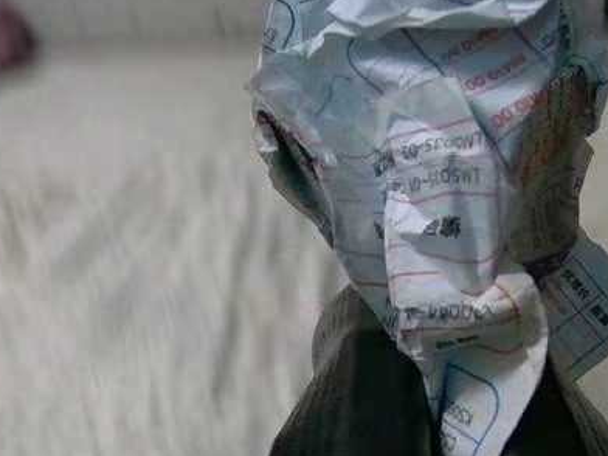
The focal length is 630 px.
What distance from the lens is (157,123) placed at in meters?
0.85

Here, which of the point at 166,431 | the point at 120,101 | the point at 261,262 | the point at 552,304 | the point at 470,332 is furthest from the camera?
the point at 120,101

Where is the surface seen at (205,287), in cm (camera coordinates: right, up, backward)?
(-6.9, -4.3, -45.5)

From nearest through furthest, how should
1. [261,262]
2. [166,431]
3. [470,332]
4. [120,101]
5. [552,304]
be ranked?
[470,332], [552,304], [166,431], [261,262], [120,101]

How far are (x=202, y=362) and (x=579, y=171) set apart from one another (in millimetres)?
319

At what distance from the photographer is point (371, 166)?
0.230 ft

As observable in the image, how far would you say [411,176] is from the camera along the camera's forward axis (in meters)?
0.07

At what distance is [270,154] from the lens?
0.276ft

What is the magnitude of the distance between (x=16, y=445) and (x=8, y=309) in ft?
0.50

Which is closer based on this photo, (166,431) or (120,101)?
(166,431)

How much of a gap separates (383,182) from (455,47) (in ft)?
0.06

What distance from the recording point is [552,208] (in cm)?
8.3

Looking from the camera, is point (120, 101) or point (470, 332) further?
point (120, 101)

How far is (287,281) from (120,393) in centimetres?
14.0

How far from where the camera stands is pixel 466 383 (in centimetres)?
6.2

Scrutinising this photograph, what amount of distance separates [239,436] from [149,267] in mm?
209

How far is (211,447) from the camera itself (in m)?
0.31

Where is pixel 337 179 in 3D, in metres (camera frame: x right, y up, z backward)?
(0.004, 0.005, -0.072)

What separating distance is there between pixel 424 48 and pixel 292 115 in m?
0.02

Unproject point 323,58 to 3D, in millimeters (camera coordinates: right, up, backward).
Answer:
(2, 20, -74)

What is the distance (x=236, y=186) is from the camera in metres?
0.62

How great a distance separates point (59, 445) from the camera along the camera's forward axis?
32.4 centimetres

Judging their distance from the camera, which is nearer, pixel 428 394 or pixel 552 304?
pixel 428 394
